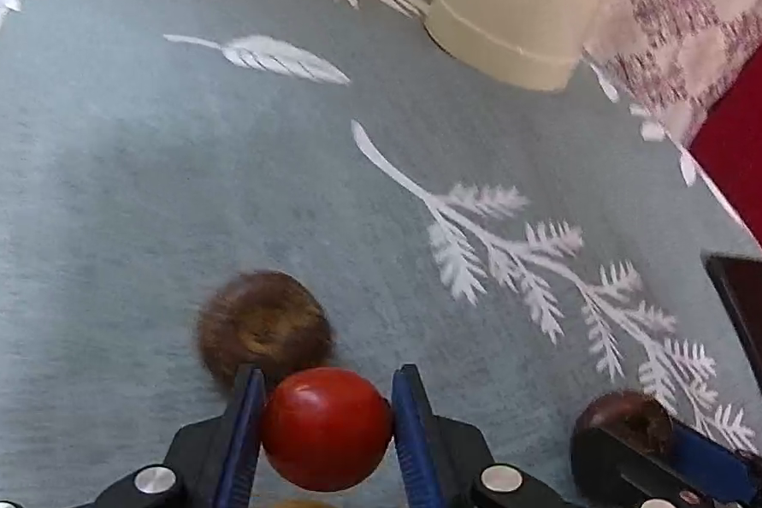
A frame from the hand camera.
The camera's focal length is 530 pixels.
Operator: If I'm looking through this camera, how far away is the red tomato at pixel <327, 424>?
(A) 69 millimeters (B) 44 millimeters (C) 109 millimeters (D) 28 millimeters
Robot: (C)
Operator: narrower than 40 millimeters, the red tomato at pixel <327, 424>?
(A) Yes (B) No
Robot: (A)
